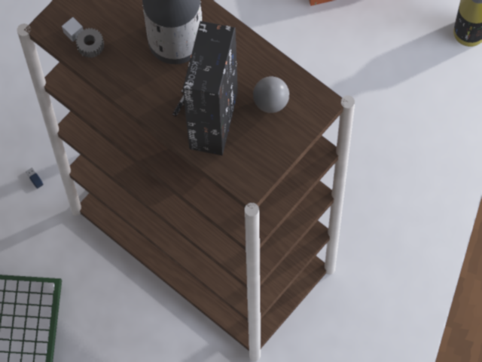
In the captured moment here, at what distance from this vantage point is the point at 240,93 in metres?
2.10

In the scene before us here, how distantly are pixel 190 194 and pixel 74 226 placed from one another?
0.54 meters

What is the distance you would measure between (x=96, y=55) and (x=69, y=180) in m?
0.50

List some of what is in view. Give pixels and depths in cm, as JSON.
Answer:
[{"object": "USB stick", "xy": [35, 178], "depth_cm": 274.1}, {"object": "box", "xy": [211, 87], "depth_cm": 190.6}]

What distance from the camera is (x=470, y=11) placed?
2724 millimetres

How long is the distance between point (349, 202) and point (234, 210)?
548mm

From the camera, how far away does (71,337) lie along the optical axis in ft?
8.72

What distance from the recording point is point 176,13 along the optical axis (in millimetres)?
1999

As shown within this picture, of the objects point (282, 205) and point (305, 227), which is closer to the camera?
point (282, 205)

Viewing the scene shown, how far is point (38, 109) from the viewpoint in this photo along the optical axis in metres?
2.79

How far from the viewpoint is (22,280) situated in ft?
8.78

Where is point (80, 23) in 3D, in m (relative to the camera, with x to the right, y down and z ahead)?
(-0.195, -0.192, 2.134)

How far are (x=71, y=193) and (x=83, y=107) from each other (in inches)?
15.45

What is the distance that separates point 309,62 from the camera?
9.240 ft

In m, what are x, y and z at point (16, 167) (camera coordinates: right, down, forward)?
(-0.354, -0.021, 2.758)

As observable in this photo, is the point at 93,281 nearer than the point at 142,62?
No

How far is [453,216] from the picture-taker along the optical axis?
2.72 meters
